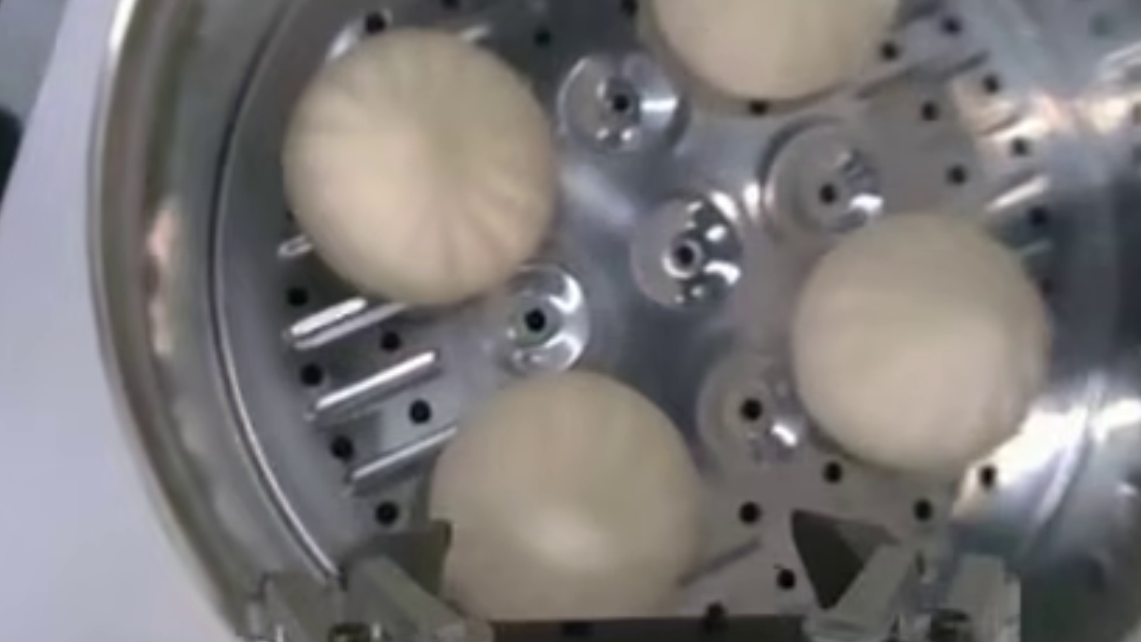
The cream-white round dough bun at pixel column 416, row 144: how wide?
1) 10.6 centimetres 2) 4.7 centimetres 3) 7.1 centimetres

3) 7.1 centimetres

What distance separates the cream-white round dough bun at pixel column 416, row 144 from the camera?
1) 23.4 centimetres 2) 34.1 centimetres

1) 23.4 centimetres

